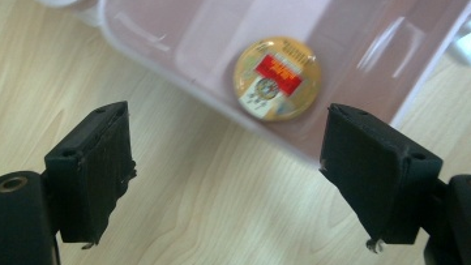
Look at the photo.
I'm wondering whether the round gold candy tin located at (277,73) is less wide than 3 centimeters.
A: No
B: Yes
A: No
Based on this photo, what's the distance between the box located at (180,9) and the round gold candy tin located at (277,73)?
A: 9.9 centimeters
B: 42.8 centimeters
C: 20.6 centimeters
A: 9.9 centimeters
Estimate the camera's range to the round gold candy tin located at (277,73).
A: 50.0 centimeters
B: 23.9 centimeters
B: 23.9 centimeters
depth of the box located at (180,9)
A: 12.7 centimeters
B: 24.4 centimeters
B: 24.4 centimeters
